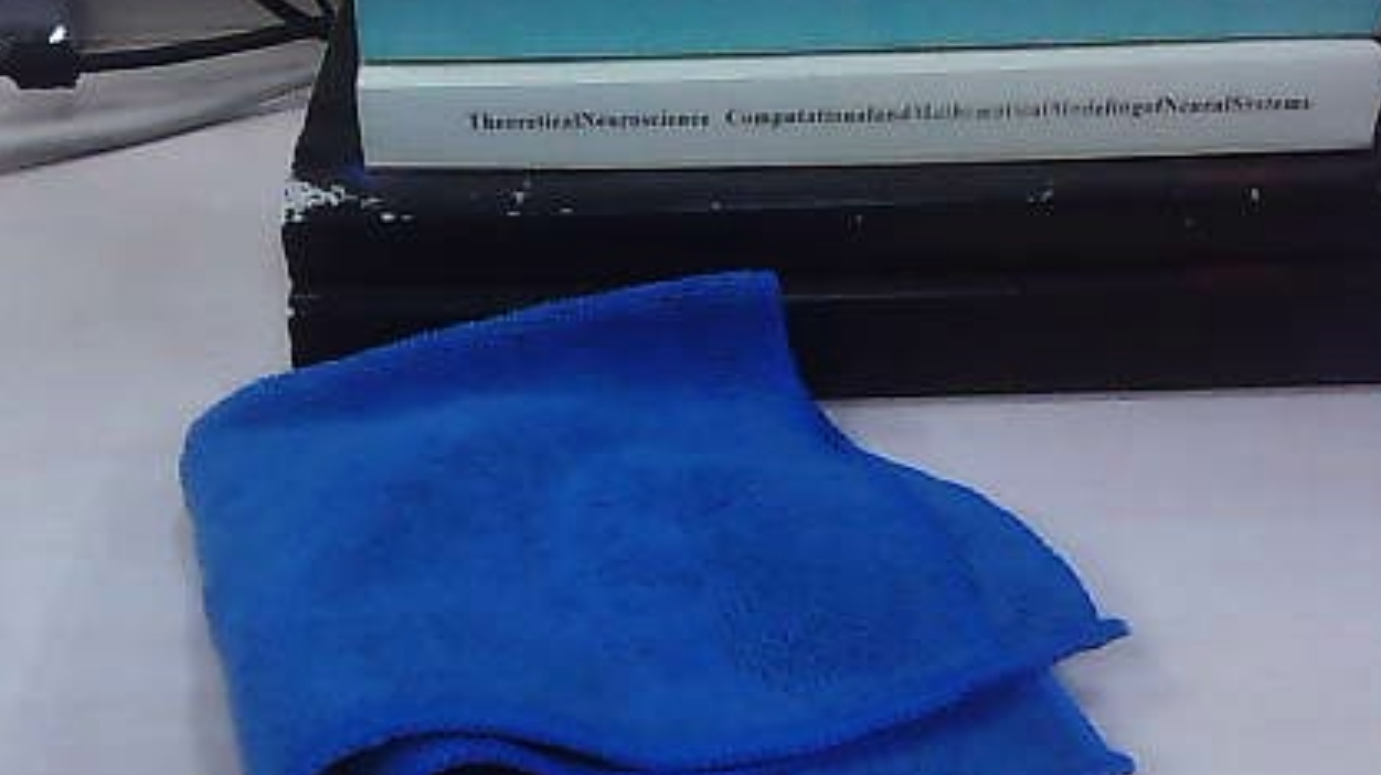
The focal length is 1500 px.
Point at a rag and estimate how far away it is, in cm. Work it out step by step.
Pixel: (630, 611)
Opposite edges: (229, 701), (1061, 556)
Apparent span = sqrt((1061 - 229)^2 + (701 - 556)^2) = 845 px
Physical span ≈ 16.3 cm
Depth = focal length * physical span / apparent span = 1500 * 16.3 / 845 = 28.9 cm
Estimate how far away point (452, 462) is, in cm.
31.9
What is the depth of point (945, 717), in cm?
27.7
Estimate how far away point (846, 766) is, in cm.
26.7
